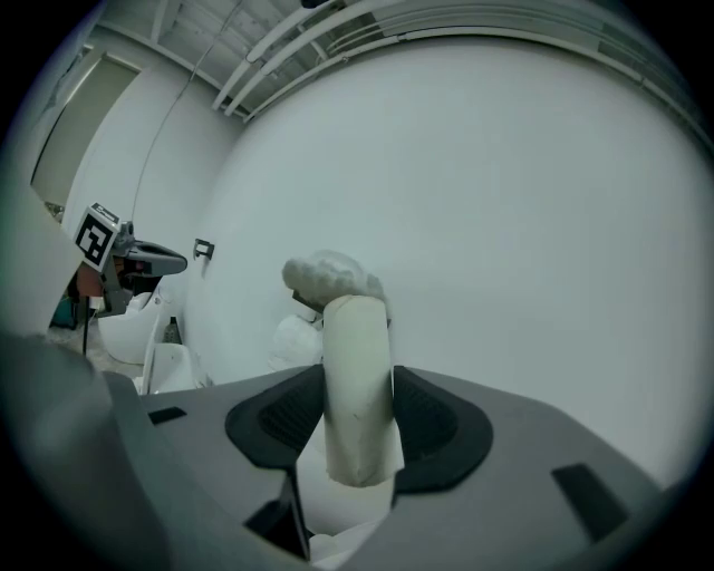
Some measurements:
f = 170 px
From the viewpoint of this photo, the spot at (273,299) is 46 centimetres away.
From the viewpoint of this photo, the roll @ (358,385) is 10 centimetres away.
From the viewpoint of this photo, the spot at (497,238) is 23 centimetres away.
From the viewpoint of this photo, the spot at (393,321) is 29 centimetres away.
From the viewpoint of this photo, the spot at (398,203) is 32 centimetres away.
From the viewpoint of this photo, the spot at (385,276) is 32 centimetres away.
